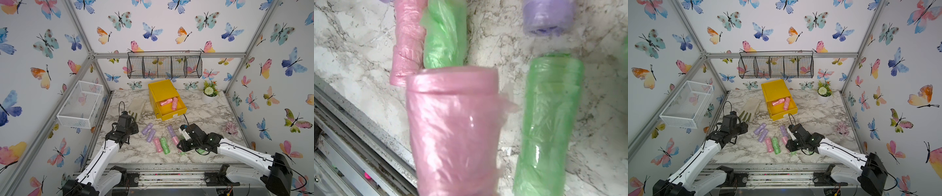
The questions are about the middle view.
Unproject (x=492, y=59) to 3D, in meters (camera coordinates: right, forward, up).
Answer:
(0.020, 0.210, 0.035)

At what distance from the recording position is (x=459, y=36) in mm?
192

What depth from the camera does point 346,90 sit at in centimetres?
29.0

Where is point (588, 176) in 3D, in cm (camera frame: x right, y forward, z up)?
(9.7, 18.2, -6.1)

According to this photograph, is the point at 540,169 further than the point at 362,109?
No

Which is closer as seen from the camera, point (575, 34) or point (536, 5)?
point (536, 5)

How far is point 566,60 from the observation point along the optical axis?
16.2cm

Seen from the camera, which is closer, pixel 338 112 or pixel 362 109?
pixel 362 109

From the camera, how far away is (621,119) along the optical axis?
17.4cm

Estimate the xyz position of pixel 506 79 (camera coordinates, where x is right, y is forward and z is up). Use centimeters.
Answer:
(3.3, 20.5, 1.7)

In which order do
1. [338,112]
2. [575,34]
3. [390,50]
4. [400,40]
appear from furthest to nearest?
[338,112], [390,50], [400,40], [575,34]

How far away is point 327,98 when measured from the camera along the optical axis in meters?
0.327

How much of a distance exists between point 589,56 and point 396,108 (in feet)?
0.681

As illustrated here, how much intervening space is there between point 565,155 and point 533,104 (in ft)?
0.141

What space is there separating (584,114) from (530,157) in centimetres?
5.8

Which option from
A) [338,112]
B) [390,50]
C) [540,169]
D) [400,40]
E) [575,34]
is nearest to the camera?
[540,169]

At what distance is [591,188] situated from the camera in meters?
0.181

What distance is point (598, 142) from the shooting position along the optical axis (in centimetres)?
17.9

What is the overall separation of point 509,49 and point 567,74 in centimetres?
6.2

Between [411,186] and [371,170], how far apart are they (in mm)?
57

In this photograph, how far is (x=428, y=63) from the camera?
0.651 feet

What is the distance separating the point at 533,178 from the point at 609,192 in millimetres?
65

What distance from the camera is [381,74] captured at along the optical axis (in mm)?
266
